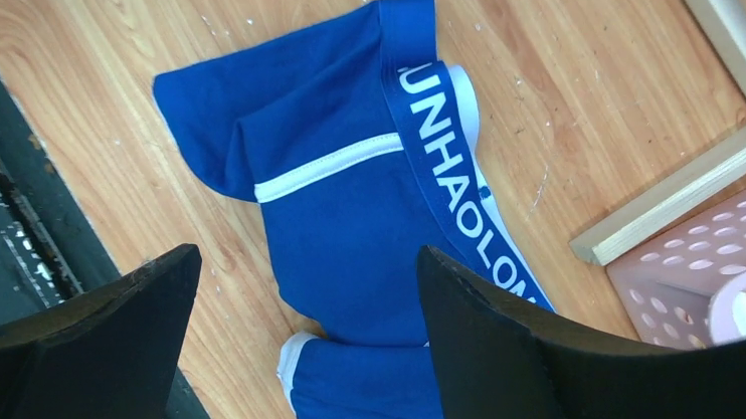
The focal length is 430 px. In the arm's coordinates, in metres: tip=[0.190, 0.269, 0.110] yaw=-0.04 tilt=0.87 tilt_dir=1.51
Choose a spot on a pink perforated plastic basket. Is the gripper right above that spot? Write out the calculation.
Pink perforated plastic basket: at (679, 277)
Where the gripper would land: (309, 240)
Error right in the image: about 0.167 m
Error up in the image: about -0.015 m
Image right, in the arm's axes = (cos(yaw), sin(yaw)) = (cos(-0.04), sin(-0.04)) = (0.999, -0.040)
Image up, in the arm's axes = (-sin(yaw), cos(yaw)) = (0.040, 0.999)
Move = error right * image right + error up * image up = 0.167 * (0.999, -0.040) + (-0.015) * (0.040, 0.999) = (0.166, -0.022) m
Goal = tip + move = (0.190, 0.269) + (0.166, -0.022) = (0.356, 0.247) m
Distance to move = sqrt(0.166^2 + (-0.022)^2) = 0.167 m
Lined up (within 0.02 m)? 0.167 >= 0.02, so no
